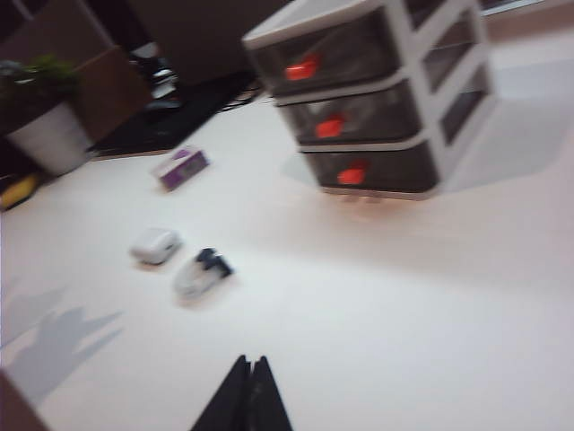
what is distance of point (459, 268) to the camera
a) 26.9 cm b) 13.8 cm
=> a
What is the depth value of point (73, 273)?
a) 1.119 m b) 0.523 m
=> b
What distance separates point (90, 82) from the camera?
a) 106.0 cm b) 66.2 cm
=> a
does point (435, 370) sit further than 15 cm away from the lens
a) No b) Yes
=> b
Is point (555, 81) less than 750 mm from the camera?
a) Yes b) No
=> a
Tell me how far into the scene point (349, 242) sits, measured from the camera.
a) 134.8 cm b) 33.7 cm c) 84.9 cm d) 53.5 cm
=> b
